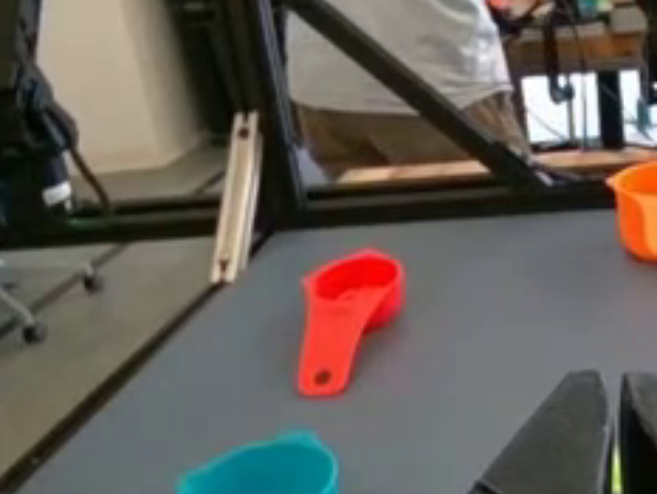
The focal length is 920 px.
Work out how far the spot at pixel (317, 348) is from the camera's viewpoint. I need it in cm.
The depth is 55.8 centimetres.

What's the camera's distance to the spot at pixel (410, 210) in cm?
80.4 centimetres or so.

What depth does the camera see the spot at pixel (131, 145) at in cm?
475.6 centimetres or so.

farther from camera: the spot at pixel (218, 351) or the spot at pixel (83, 43)?
The spot at pixel (83, 43), I'd say.

From where this photo was taken, how far away is the spot at pixel (424, 249) in cm?
73.6 centimetres from the camera.

